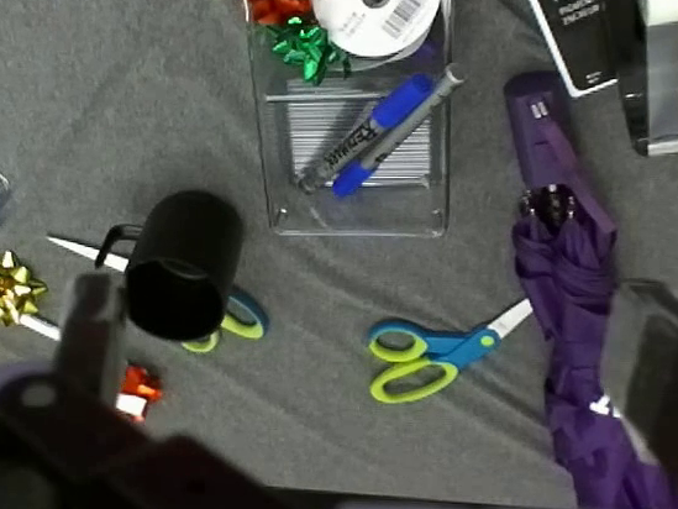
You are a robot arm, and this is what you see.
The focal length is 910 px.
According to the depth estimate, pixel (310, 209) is 73.5 cm from the camera.
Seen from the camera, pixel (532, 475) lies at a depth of 90.8 cm.
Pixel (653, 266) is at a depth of 74.7 cm.
